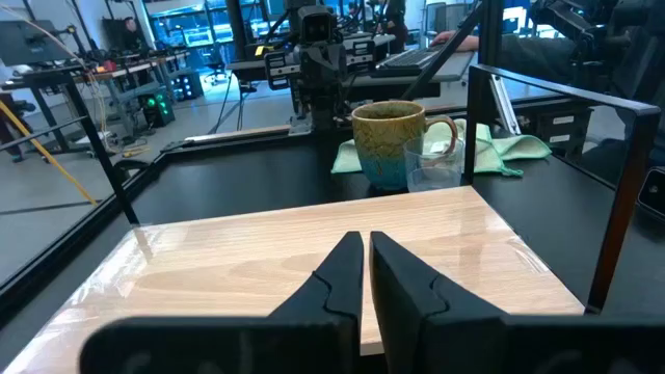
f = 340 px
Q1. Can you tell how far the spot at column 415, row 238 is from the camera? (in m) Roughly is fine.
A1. 0.29 metres.

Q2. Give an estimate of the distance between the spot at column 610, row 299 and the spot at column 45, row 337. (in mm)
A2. 418 millimetres.

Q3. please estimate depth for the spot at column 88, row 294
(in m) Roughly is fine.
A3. 0.27 metres.

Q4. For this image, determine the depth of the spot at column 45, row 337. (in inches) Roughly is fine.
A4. 9 inches.

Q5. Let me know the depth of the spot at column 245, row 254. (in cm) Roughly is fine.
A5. 29 centimetres.

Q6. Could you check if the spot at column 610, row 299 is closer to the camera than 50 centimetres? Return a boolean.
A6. True

